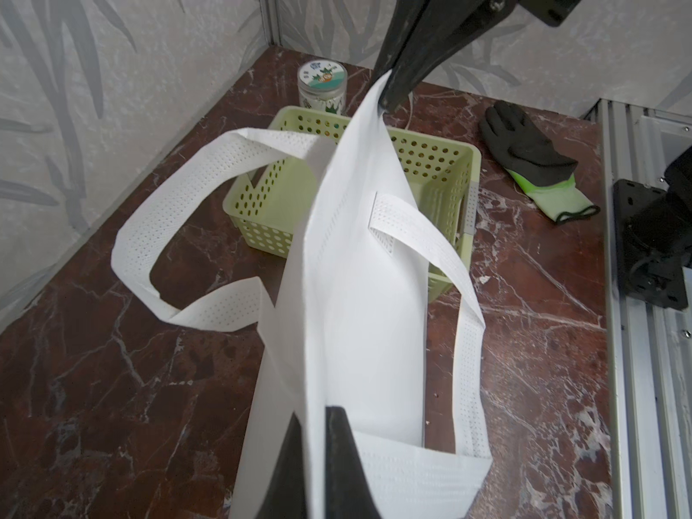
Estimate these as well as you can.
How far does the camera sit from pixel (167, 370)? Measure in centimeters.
33.2
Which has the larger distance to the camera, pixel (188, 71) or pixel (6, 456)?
pixel (188, 71)
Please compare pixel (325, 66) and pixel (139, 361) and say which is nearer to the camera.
pixel (139, 361)
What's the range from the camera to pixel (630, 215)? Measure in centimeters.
46.8
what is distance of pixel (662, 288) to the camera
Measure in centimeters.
41.2
